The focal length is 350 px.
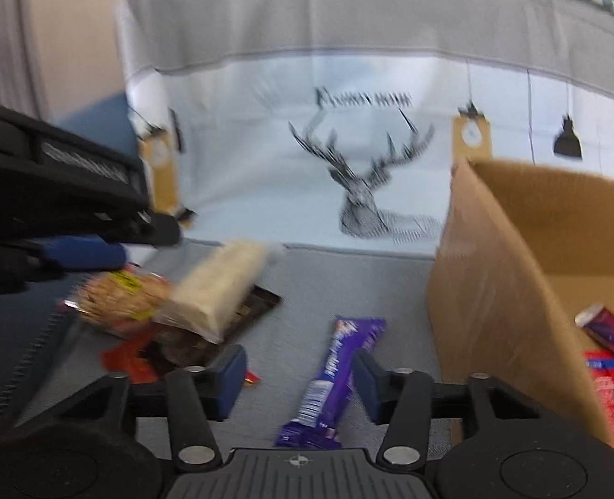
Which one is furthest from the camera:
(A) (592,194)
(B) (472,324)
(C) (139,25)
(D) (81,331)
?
(C) (139,25)

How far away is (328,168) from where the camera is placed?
17.54 inches

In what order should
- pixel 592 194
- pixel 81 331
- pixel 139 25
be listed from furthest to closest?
pixel 139 25 > pixel 81 331 > pixel 592 194

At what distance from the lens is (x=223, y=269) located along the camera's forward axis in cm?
26.7

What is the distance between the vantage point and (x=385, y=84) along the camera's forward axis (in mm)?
427

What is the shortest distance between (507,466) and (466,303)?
163 mm

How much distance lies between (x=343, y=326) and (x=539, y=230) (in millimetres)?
189

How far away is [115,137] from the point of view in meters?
0.346

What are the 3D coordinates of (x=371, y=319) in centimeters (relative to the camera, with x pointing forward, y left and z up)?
(26.8, -5.1, -5.5)

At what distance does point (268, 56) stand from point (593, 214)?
433mm

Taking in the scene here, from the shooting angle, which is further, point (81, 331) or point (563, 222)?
point (81, 331)

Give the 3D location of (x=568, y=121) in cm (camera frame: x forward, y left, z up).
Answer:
(39.5, -40.0, 20.4)

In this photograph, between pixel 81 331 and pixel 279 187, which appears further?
pixel 279 187

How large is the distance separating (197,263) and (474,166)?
274mm

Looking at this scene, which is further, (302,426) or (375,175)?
(375,175)

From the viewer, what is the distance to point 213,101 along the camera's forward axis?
1.482 feet

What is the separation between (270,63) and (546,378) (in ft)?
1.549

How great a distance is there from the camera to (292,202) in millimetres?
443

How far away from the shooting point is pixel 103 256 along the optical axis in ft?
0.592

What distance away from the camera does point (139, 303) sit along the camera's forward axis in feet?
0.851

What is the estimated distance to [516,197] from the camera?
0.775 ft

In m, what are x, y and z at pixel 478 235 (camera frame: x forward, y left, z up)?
(0.182, -0.098, 0.009)

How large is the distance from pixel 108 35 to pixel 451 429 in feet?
2.935
